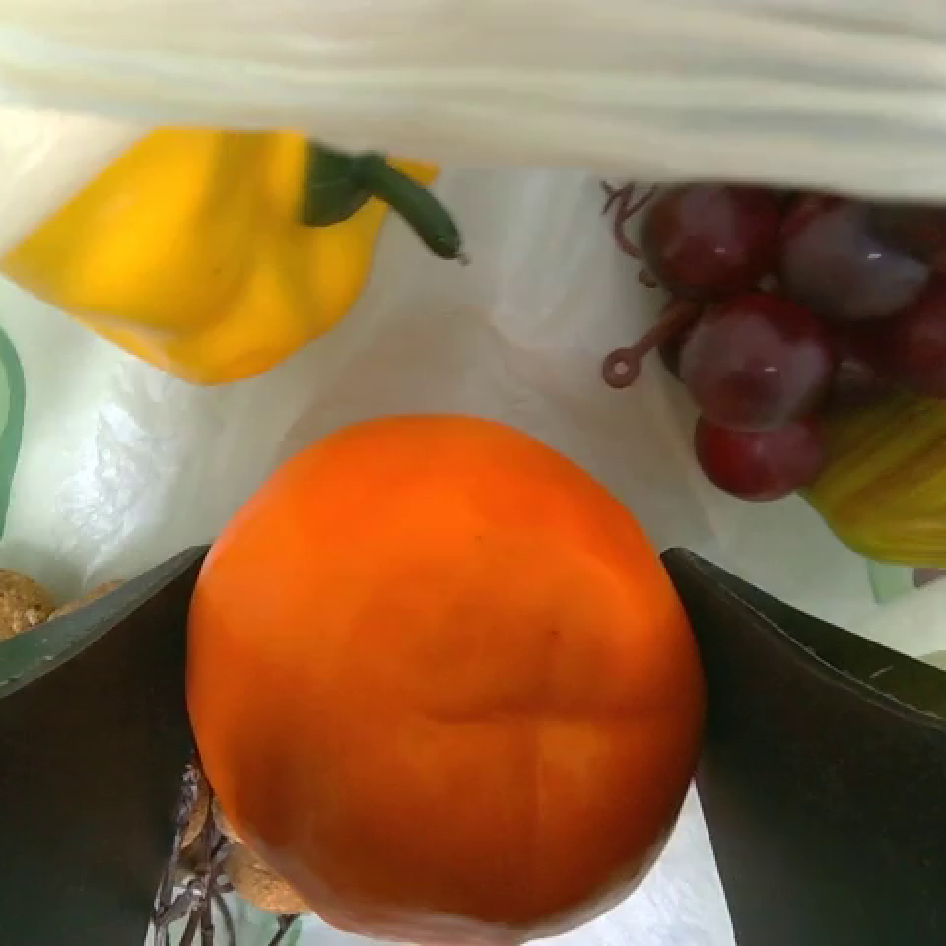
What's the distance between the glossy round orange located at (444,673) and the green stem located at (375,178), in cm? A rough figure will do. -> Around 7 cm, point to point.
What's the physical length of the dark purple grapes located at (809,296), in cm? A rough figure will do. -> About 2 cm, I think.
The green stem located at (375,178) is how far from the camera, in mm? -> Maybe 113 mm.
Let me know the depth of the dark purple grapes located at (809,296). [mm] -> Its depth is about 108 mm.
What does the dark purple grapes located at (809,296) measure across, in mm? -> 12 mm
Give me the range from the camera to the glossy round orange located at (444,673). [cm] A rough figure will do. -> The depth is 10 cm.
